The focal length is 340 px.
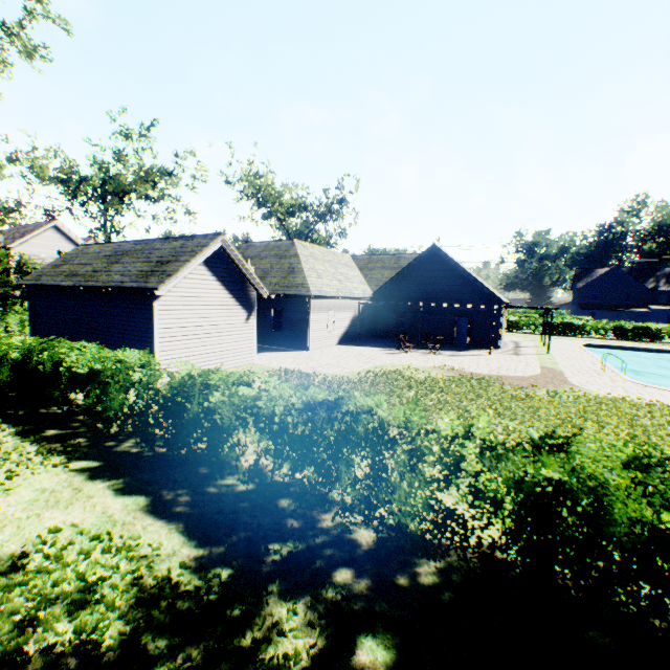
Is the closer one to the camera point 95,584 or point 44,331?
point 95,584

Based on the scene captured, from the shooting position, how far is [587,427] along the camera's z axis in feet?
30.2

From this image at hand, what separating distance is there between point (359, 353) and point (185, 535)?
54.7 feet

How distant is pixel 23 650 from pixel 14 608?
65cm

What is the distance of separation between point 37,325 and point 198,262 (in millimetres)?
10505

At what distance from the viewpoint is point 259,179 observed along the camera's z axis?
160 feet

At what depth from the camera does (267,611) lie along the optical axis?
3.49 m

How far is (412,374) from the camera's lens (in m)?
15.4

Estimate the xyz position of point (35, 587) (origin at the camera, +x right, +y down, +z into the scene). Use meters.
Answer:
(-3.07, 2.59, 3.43)

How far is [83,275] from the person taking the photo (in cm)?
1455

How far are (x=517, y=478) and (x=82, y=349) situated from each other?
36.8ft

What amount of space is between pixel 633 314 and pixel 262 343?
240 ft

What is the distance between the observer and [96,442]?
717 cm

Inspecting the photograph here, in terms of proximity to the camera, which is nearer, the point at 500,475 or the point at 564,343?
the point at 500,475

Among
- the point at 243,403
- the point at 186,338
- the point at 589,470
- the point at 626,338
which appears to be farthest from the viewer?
the point at 626,338

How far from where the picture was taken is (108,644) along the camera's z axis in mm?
3039

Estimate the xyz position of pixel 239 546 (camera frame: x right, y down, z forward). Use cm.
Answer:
(-126, 278, 439)

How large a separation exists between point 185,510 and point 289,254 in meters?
21.8

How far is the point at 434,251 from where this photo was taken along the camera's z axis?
26.4m

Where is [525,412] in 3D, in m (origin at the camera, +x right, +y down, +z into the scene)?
(5.84, 2.40, 10.30)

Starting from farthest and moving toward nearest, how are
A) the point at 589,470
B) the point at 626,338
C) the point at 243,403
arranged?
the point at 626,338 → the point at 243,403 → the point at 589,470

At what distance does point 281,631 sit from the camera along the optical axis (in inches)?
128

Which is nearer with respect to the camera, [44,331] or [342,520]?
[342,520]
